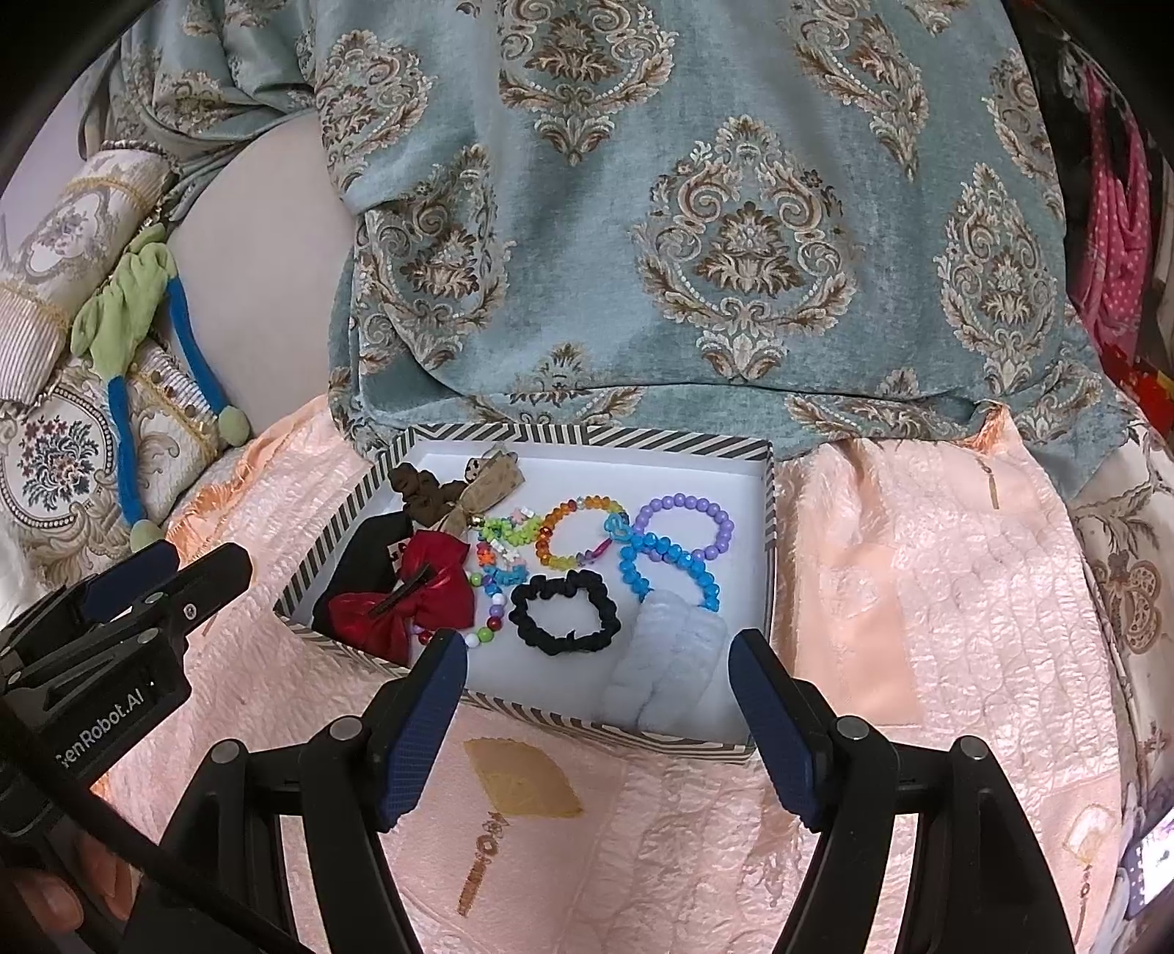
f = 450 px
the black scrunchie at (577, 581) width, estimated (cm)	7
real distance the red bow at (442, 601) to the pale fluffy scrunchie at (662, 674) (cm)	15
